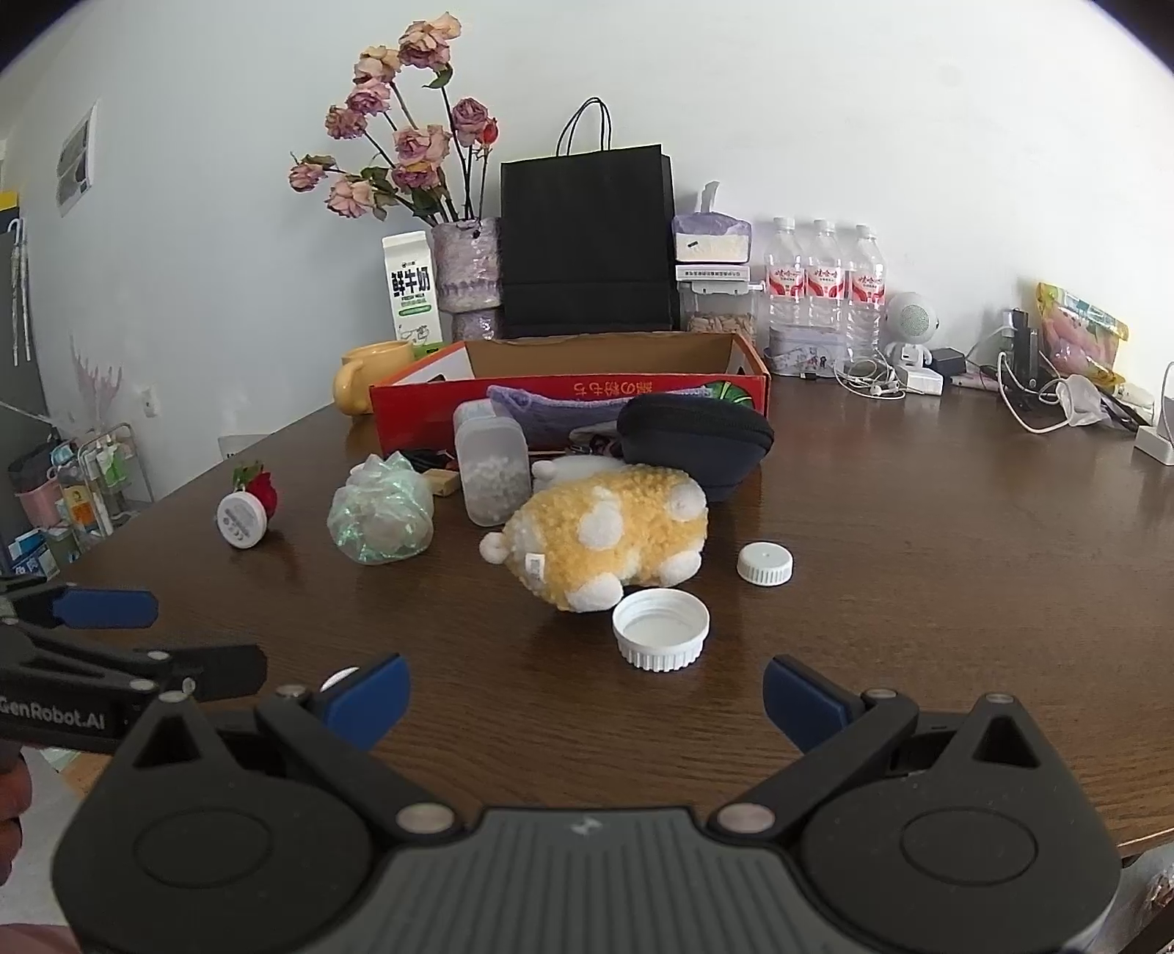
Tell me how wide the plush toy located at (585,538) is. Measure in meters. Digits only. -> 0.056
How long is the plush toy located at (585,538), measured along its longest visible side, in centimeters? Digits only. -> 9.6
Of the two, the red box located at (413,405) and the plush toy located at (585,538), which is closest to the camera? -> plush toy
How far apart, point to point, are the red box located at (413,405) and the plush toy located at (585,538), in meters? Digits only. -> 0.274
